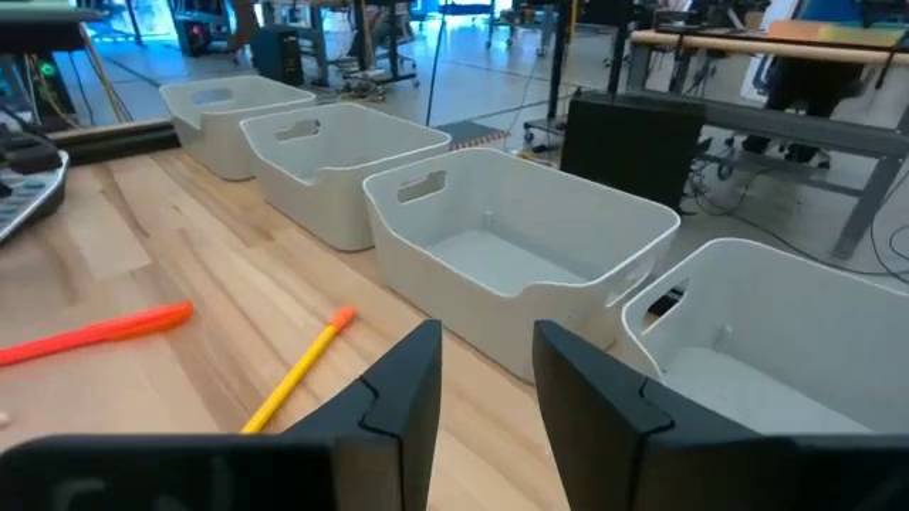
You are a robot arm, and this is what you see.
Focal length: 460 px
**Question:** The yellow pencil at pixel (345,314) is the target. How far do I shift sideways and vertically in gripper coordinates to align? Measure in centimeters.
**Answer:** left by 8.6 / down by 9.6

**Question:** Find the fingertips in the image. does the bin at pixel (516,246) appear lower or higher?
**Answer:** higher

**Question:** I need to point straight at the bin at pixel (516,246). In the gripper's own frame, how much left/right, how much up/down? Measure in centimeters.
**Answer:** right by 4.8 / down by 8.0

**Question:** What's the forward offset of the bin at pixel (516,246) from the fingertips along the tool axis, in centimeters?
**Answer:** 30.0

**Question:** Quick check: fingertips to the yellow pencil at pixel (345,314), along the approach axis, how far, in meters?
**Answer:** 0.197

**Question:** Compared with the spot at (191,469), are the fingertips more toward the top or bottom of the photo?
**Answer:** top

